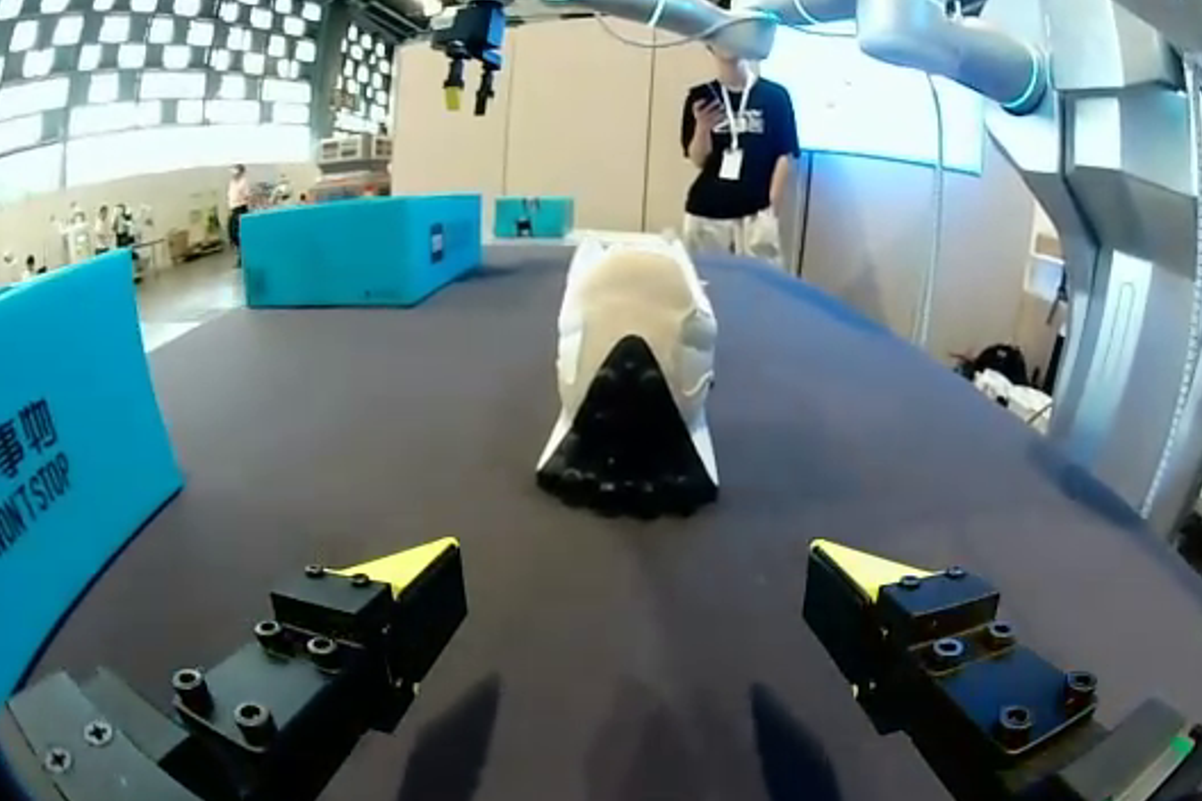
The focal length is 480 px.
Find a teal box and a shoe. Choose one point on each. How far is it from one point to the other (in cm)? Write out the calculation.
Teal box: at (522, 217), depth ≈ 182.3 cm
Shoe: at (629, 451), depth ≈ 21.6 cm
Offset in the image plane ≈ 77.8 cm
Depth offset = 182.3 − 21.6 = 160.7 cm
Straight-line distance = √(offset in the image plane² + depth offset²) = √(77.8² + 160.7²) = 178.5 cm
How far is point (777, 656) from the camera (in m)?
0.148
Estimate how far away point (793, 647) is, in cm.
15.2
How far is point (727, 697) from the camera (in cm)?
13.2
